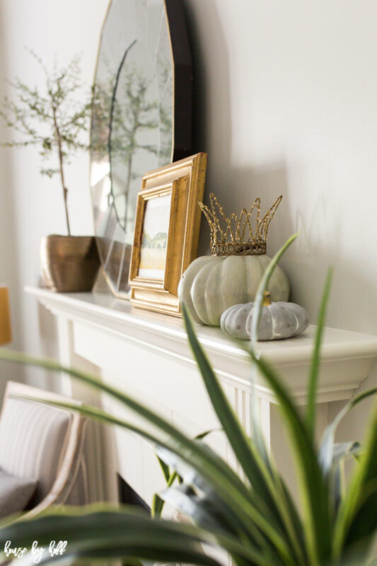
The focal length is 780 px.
The gold wire crown at pixel (238, 228) lies at a distance from the gray pumpkin at pixel (269, 320) of about 0.24 m.
A straight line from point (172, 276) to point (325, 257) would be 0.37 m long.
Seen from the camera, the brass planter pot lies at a depth of 2.34 m.
Out of the gold wire crown and the green plant leaf at pixel (316, 358), closest to the camera is the green plant leaf.
The vector from the white pumpkin at pixel (226, 284) to the gold picture frame at pixel (166, 233) has a length of 0.32 m.
Of the gray pumpkin at pixel (269, 320) and the gold picture frame at pixel (166, 233), the one sitting further away is the gold picture frame.
